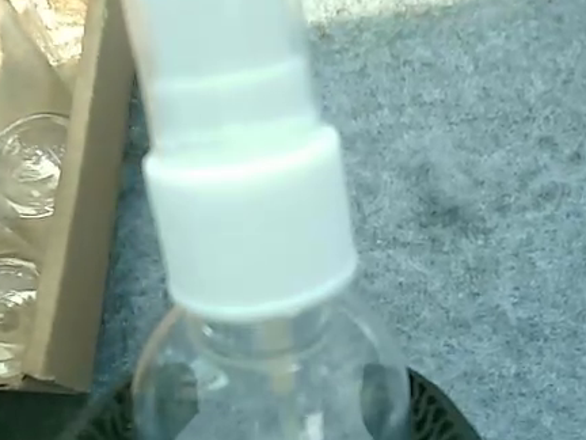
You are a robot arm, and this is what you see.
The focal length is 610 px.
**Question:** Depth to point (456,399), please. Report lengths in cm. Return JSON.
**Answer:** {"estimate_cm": 17.7}

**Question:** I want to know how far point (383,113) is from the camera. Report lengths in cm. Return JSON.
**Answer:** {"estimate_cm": 21.0}

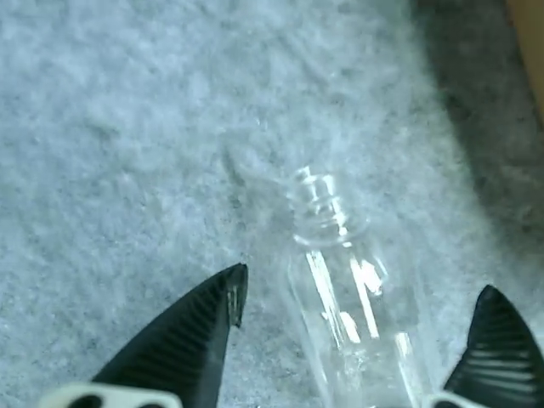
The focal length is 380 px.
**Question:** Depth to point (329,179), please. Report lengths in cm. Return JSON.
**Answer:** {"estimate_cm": 12.3}

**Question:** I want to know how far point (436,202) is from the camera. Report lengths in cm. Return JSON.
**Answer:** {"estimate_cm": 12.6}

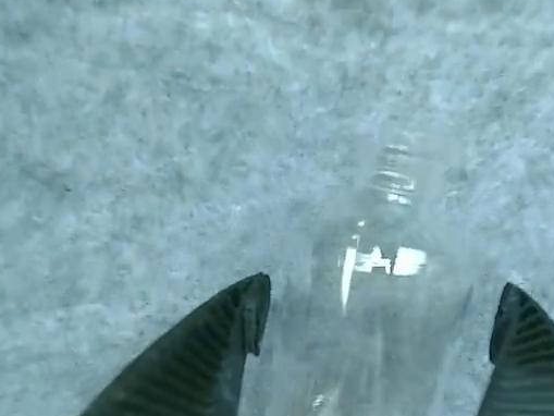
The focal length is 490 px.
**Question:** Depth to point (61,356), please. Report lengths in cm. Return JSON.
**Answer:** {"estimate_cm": 14.0}

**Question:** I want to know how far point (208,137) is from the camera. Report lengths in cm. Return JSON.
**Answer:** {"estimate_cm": 12.0}

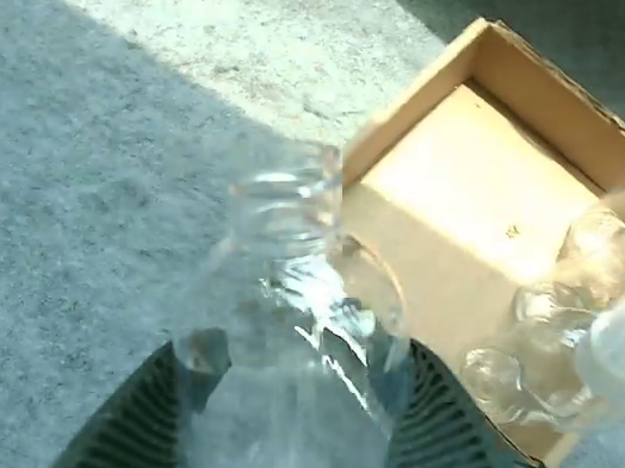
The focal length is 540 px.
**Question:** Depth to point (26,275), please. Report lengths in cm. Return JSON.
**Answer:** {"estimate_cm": 26.3}

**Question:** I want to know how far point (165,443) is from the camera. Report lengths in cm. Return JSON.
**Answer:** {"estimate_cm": 9.3}

